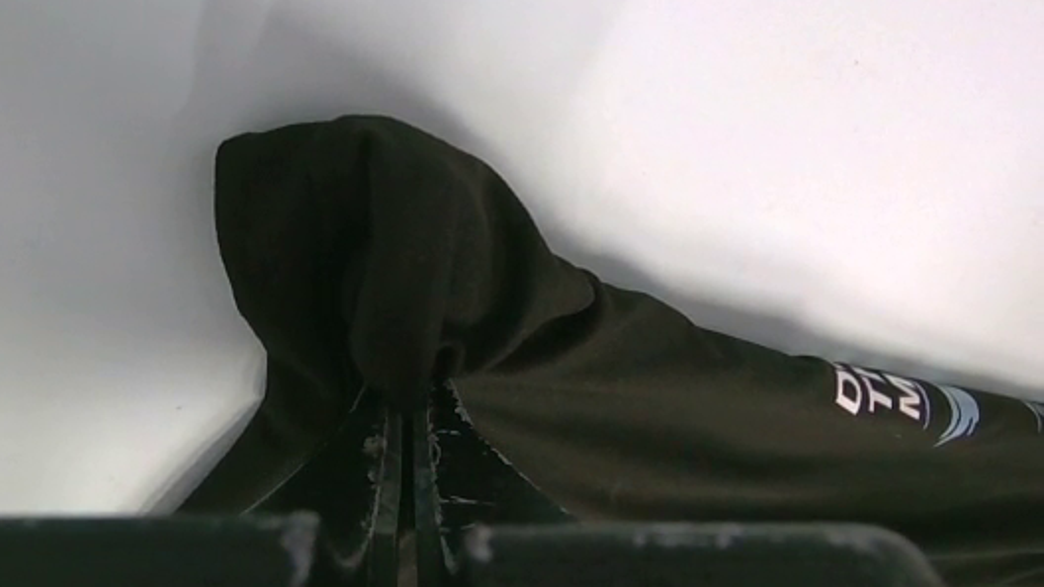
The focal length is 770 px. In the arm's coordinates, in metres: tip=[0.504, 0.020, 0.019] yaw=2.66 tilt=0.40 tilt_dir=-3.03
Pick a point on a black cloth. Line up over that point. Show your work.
Black cloth: at (386, 263)
Where the gripper would land: (398, 359)
Error right in the image: about -0.005 m
Error up in the image: about 0.033 m
Image right, in the arm's axes = (cos(yaw), sin(yaw)) = (cos(2.66), sin(2.66)) = (-0.886, 0.463)
Image up, in the arm's axes = (-sin(yaw), cos(yaw)) = (-0.463, -0.886)
Move = error right * image right + error up * image up = -0.005 * (-0.886, 0.463) + 0.033 * (-0.463, -0.886) = (-0.011, -0.032) m
New position = tip + move = (0.504, 0.020) + (-0.011, -0.032) = (0.493, -0.012) m
Length of the move = sqrt((-0.011)^2 + (-0.032)^2) = 0.034 m
Lined up before moving (within 0.02 m)? 0.034 >= 0.02, so no
